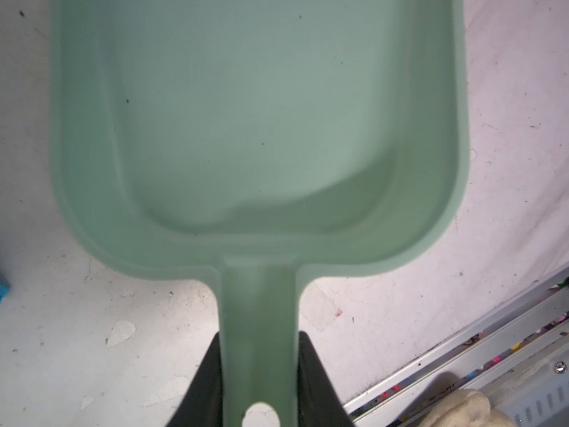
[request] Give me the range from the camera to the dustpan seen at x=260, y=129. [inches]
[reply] Approximately 4.0 inches
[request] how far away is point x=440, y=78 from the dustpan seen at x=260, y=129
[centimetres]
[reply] Approximately 6.8 centimetres
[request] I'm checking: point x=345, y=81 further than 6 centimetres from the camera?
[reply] Yep
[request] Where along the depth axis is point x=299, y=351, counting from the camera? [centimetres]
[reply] Approximately 8.2 centimetres
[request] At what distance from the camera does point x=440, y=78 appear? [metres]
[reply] Approximately 0.090 metres
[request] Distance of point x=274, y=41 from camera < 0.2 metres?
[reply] Yep
